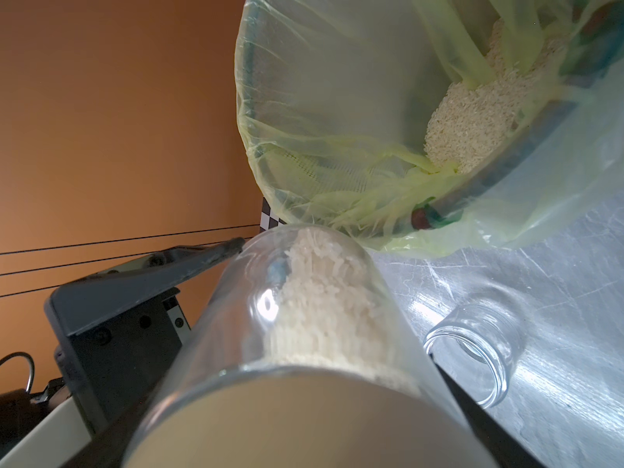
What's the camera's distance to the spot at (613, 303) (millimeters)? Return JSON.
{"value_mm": 275}
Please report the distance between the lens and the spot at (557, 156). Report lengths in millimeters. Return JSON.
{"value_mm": 103}
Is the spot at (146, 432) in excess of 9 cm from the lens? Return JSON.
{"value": false}
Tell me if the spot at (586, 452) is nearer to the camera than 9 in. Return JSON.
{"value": false}
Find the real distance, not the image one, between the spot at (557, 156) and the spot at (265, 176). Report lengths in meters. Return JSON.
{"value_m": 0.179}
